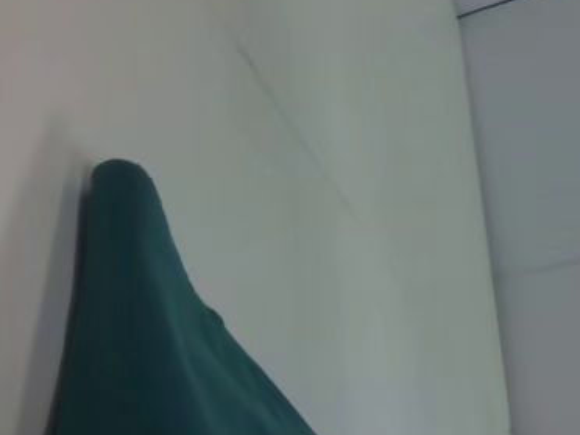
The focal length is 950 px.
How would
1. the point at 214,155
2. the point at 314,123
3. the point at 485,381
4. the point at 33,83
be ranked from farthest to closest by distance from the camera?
the point at 485,381 → the point at 314,123 → the point at 214,155 → the point at 33,83

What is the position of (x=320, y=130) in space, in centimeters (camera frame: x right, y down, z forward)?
(1.8, -5.3, 57.7)

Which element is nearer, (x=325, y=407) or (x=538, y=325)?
(x=325, y=407)

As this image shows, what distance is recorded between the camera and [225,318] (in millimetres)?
386

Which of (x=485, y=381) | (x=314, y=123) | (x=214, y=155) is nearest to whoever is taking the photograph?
(x=214, y=155)

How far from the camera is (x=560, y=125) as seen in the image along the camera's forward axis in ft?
3.64

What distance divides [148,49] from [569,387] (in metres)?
0.71

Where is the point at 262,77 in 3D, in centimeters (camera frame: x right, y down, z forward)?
(-1.4, -7.4, 50.3)

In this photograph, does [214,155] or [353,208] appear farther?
[353,208]

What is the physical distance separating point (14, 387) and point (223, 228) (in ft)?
0.54

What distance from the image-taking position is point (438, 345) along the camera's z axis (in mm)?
735

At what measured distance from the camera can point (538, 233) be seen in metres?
1.06

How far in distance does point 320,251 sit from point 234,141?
0.341 feet

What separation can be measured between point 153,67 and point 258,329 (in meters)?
0.12

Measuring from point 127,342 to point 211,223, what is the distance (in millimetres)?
129

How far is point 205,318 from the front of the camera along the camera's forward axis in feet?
1.14

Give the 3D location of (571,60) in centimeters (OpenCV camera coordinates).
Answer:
(33.7, -18.9, 114.2)

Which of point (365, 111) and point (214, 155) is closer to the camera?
point (214, 155)

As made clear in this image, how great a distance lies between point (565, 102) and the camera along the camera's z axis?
3.677 feet

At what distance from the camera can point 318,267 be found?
20.16 inches

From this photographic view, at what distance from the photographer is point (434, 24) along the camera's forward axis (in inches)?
41.61

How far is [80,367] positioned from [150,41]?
16.2 centimetres

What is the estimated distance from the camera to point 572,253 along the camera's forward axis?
103.1 centimetres
